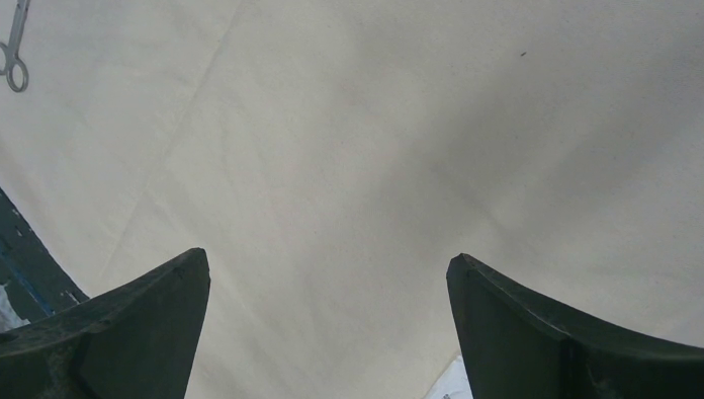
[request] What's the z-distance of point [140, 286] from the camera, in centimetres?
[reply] About 11 centimetres from the camera.
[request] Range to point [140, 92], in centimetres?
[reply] It's about 32 centimetres away.
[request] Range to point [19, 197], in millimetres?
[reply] Close to 403 millimetres.
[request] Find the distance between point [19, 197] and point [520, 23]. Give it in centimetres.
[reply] It's about 45 centimetres.
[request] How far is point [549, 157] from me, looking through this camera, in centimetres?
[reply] I'd say 22 centimetres.
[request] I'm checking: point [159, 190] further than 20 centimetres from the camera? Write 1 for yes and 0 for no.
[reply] 1
